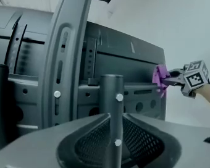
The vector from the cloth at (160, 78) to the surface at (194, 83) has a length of 14.2 centimeters.
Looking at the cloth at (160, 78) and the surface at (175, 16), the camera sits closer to the cloth at (160, 78).
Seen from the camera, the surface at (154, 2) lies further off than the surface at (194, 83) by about 44.2 centimeters.
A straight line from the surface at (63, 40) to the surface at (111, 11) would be 207.9 centimeters long.
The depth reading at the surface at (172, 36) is 57.2 centimeters.
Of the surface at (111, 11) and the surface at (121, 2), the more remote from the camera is the surface at (111, 11).
